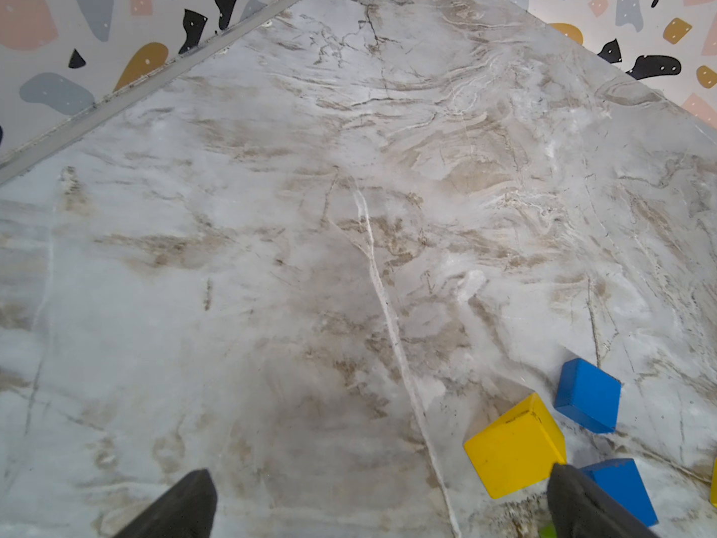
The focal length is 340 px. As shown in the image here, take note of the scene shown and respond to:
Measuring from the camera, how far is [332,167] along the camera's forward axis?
0.824 feet

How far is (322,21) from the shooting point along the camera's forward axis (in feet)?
1.071

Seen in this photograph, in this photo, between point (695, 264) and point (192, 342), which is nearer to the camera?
point (192, 342)

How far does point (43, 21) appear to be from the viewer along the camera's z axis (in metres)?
0.258

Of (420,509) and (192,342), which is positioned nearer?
(420,509)

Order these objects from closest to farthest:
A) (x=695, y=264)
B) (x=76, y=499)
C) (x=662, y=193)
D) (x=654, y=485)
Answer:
(x=76, y=499) < (x=654, y=485) < (x=695, y=264) < (x=662, y=193)

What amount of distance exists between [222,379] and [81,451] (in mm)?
62

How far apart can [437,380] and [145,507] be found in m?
0.150

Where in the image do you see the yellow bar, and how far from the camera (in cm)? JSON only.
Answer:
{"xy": [513, 450], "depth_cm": 16.1}

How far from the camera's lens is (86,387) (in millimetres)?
169

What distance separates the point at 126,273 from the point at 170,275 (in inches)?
0.87

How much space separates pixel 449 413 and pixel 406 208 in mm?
132

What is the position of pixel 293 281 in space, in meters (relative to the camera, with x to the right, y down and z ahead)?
(-0.038, 0.008, 0.207)

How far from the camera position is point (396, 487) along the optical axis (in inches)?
6.41

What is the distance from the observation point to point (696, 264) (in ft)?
0.866

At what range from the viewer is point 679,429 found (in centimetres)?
19.6

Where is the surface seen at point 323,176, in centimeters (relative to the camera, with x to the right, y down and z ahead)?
(-2.3, -5.9, 24.7)

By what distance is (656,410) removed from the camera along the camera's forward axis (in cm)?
20.0
